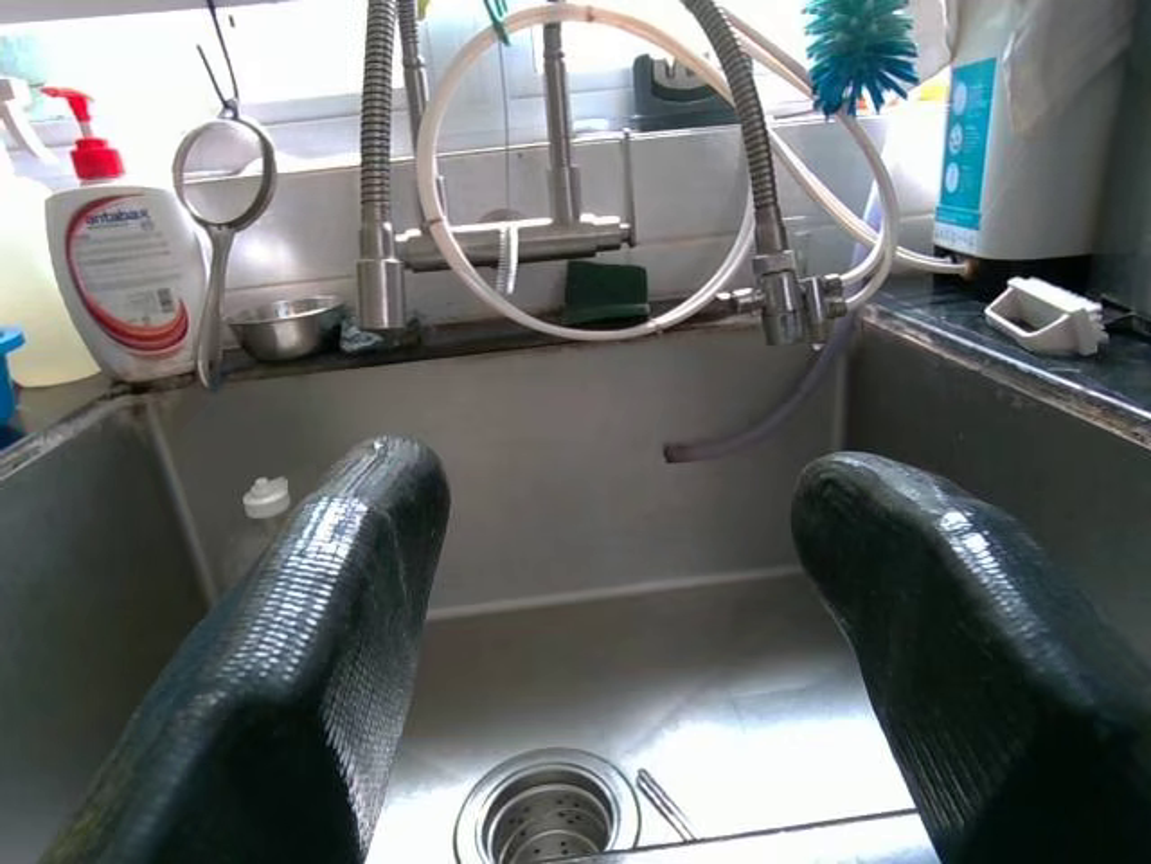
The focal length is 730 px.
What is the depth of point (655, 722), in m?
0.48
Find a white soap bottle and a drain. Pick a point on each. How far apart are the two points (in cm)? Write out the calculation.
White soap bottle: pixel (121, 238), depth ≈ 47.9 cm
Drain: pixel (549, 805), depth ≈ 43.1 cm
Gap across the image ≈ 45.2 cm
Depth gap = 47.9 − 43.1 = 4.8 cm
Straight-line distance = √(gap across the image² + depth gap²) = √(45.2² + 4.8²) = 45.5 cm
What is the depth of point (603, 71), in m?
0.59
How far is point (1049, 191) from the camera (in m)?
0.43
